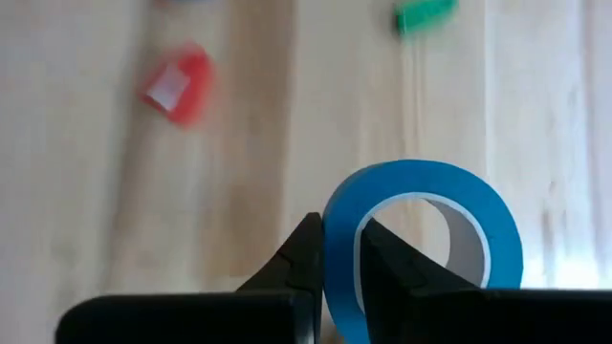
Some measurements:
Point (125, 37) and the blue tape roll at pixel (420, 182) are 169 mm apart.
From the lens, the blue tape roll at pixel (420, 182) is about 92 mm away.
The distance from point (32, 217) to point (278, 261) is 147 mm.
The range from the camera to point (488, 117) is 210 mm.
The distance of point (521, 42) from point (488, 117) is about 68 mm.
The range from the camera to point (125, 37) is 165 mm.
Measured from the camera, point (556, 82) is 226 mm away.
Relative to point (32, 217), point (521, 42) is further back by 78 mm.
